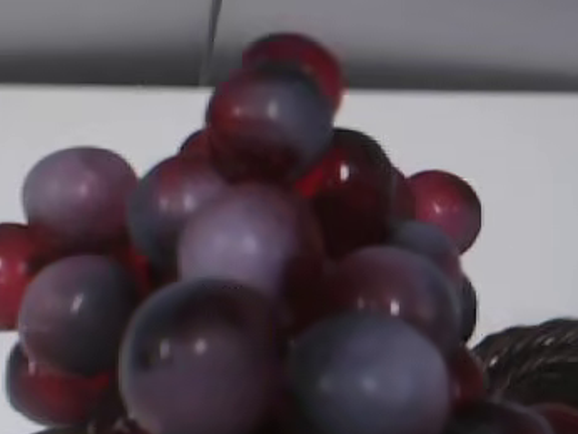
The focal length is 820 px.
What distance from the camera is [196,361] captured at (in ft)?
0.262

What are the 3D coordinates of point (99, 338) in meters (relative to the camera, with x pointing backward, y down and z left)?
(-0.106, 0.016, 0.024)

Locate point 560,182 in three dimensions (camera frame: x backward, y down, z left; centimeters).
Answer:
(-52.6, -2.2, -17.5)

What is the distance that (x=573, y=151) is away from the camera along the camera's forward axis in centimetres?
54.1

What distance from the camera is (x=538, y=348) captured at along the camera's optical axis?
332 millimetres

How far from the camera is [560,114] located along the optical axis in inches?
21.81

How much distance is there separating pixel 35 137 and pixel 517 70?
12.55 inches

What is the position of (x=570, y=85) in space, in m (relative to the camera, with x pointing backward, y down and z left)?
(-0.583, -0.094, -0.201)

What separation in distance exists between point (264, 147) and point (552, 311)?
0.409 metres

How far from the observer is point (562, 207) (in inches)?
20.29

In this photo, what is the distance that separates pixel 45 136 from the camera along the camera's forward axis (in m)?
0.448

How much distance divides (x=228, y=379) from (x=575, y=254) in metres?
0.457

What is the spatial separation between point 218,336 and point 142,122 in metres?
0.398

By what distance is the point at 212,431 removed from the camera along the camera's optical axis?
82 millimetres

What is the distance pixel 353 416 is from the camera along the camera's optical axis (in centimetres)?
7.9

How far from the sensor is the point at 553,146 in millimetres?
540

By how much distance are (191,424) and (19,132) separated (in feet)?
1.292

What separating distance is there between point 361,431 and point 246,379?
12 millimetres
